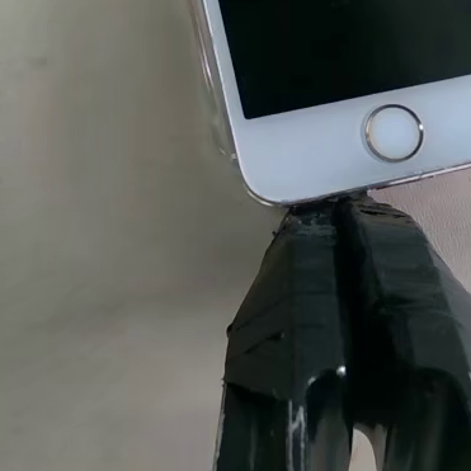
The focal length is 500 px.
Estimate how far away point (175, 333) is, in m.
0.098
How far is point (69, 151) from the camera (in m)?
0.099
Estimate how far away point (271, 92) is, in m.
0.088
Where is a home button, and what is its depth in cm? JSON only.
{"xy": [394, 131], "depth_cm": 9.1}
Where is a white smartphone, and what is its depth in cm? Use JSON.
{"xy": [364, 60], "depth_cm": 9.2}
